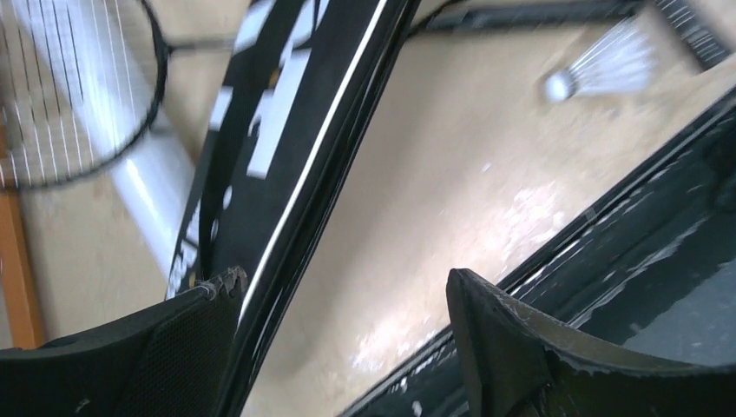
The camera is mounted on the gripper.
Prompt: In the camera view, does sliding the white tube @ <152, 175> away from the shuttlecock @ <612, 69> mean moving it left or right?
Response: Left.

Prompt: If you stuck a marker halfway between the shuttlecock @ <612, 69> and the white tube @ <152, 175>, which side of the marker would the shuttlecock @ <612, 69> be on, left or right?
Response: Right.

